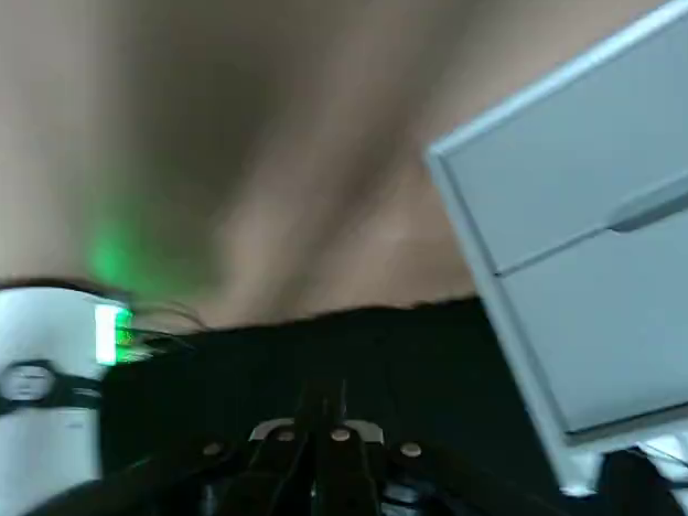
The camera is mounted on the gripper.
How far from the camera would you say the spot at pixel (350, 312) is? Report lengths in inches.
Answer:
35.8 inches.
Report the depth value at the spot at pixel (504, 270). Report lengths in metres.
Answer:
0.408 metres.
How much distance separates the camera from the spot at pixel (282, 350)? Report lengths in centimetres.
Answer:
87.0 centimetres.
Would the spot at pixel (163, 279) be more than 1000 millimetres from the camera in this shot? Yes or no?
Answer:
No.
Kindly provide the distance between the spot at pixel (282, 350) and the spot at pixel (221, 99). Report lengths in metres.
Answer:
0.614 metres.
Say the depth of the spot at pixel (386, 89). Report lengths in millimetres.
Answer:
379 millimetres.
